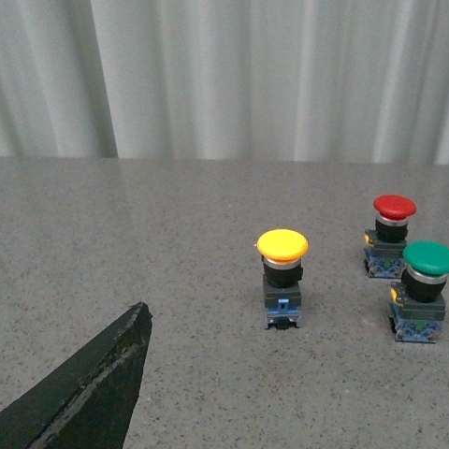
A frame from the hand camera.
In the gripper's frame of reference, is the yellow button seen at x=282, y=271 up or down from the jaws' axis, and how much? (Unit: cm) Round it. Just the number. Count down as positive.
10

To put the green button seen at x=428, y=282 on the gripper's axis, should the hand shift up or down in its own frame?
down

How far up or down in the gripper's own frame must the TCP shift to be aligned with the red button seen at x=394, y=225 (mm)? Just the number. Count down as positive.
98

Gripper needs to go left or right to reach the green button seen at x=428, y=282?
right

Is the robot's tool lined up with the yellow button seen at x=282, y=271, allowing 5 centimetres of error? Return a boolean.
false

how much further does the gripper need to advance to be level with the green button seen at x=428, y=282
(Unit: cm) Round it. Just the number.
13

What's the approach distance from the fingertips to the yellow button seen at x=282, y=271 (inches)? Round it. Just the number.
6

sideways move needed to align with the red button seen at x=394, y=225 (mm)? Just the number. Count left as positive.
-108

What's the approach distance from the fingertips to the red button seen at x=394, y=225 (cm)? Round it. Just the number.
22

